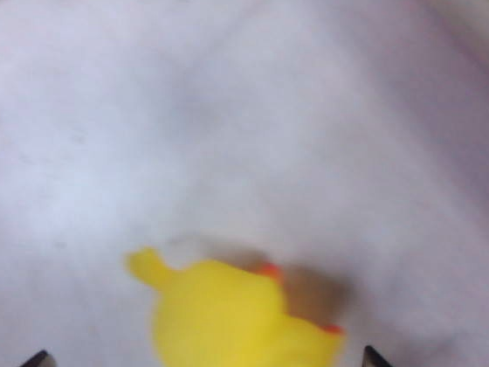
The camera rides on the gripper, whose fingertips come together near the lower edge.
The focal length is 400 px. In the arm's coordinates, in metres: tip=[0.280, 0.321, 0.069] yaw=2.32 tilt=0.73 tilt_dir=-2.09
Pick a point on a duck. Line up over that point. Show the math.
Duck: at (232, 335)
Going straight down, the gripper lands at: (212, 351)
Gap right in the image ≈ 0.004 m
Gap up in the image ≈ 0.004 m
Image right, in the arm's axes = (cos(yaw), sin(yaw)) = (cos(2.32), sin(2.32)) = (-0.681, 0.732)
Image up, in the arm's axes = (-sin(yaw), cos(yaw)) = (-0.732, -0.681)
Move = gap right · image right + gap up · image up = 0.004 · (-0.681, 0.732) + 0.004 · (-0.732, -0.681) = (-0.006, 0.000) m
Goal = tip + move = (0.280, 0.321) + (-0.006, 0.000) = (0.274, 0.321) m
Distance to move = √((-0.006)² + 0.000²) = 0.006 m
Lined up already (within 0.02 m)? 0.006 < 0.02, so yes
